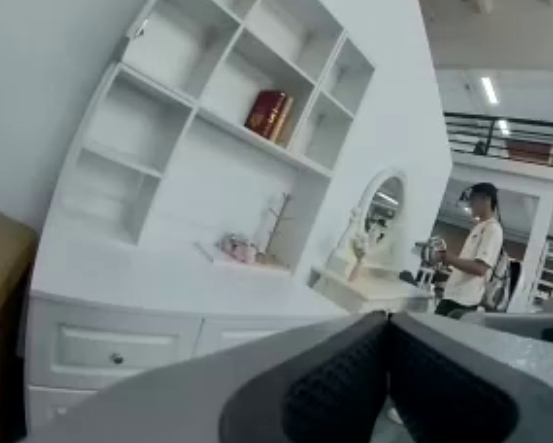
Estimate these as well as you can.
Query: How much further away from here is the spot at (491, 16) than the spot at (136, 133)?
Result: 2.84 m
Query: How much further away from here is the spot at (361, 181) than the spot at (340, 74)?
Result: 0.43 m
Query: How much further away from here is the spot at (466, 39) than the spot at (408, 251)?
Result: 1.77 m
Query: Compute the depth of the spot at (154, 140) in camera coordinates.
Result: 1.11 m
